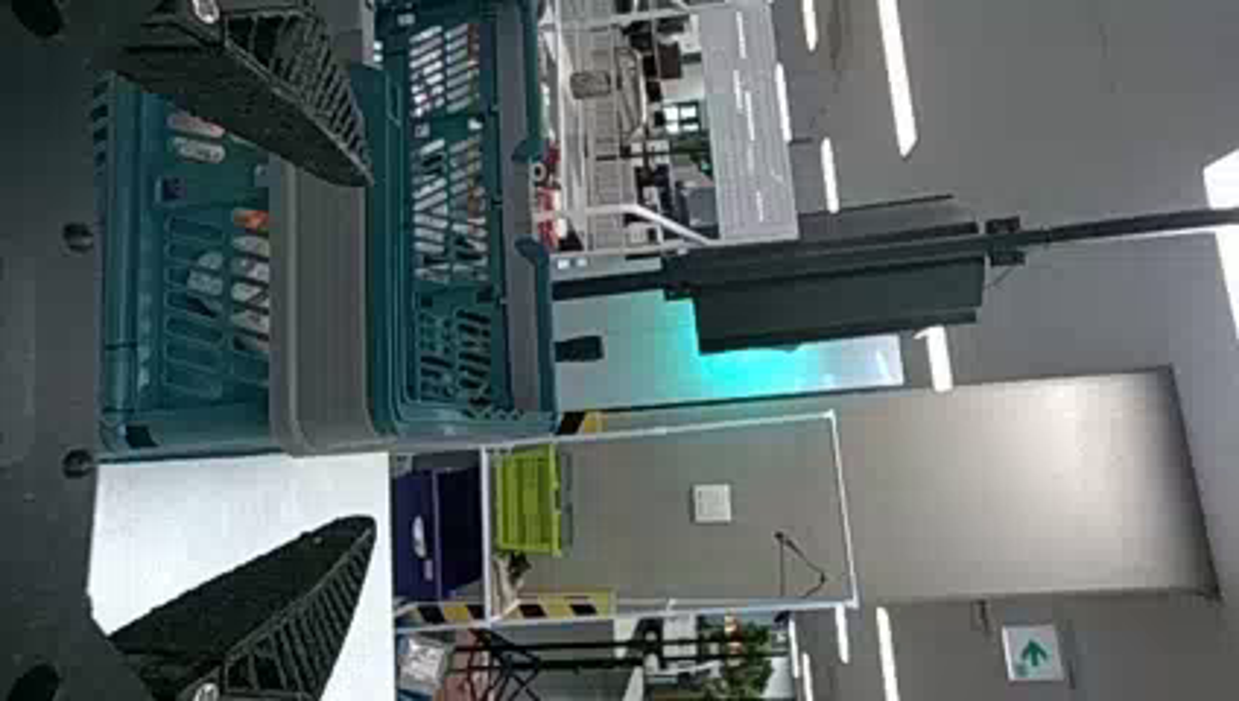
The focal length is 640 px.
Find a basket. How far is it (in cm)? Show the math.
Position in the image: (530, 500)
Edge pixels: (527, 554), (532, 452)
Size in the image = √((532 - 527)² + (554 - 452)²) = 102 px
Actual size ≈ 31.6 cm
Distance from the camera = focal length × actual size / size in the image = 640 × 31.6 / 102 = 198.3 cm
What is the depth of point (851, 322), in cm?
160.0
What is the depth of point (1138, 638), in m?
2.341
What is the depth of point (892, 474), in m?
2.152
